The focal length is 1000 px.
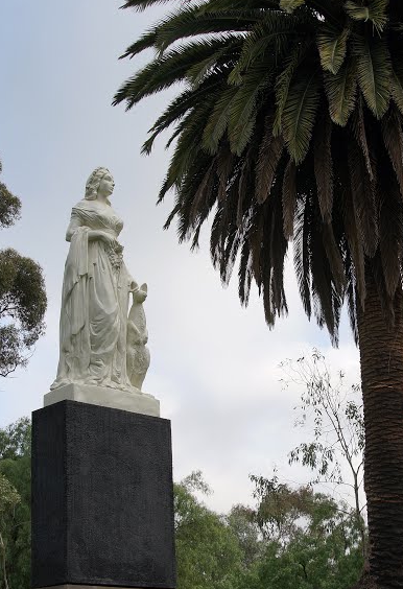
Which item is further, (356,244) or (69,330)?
(356,244)

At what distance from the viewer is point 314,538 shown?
27880mm

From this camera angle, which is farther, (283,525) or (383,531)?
(283,525)

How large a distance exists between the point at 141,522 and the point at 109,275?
2372 millimetres

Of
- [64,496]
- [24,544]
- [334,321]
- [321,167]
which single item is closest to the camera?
[64,496]

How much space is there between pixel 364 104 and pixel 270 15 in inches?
77.3

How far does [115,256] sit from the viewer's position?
9.74 metres

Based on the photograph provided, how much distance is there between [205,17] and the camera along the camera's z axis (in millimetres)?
15642

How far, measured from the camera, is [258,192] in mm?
14699

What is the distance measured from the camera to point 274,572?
27.5m

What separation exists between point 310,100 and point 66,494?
8.48 metres

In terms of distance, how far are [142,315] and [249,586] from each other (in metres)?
20.5

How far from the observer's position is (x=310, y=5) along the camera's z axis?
1540 cm

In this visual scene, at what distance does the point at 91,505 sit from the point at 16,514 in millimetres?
24036

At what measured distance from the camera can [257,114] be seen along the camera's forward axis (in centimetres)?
1552

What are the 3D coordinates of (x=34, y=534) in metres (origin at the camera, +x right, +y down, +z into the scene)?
(-1.42, 2.04, 8.56)

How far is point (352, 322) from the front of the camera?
18378mm

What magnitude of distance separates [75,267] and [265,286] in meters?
8.16

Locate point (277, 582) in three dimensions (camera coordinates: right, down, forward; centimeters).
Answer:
(209, 793, 2747)

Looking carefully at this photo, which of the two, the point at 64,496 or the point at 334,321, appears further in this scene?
the point at 334,321

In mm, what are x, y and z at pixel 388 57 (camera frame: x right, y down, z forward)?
(2726, -3438, 14548)

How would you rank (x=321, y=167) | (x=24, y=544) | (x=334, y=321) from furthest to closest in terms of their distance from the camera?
(x=24, y=544) > (x=334, y=321) > (x=321, y=167)

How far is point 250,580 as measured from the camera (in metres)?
28.8
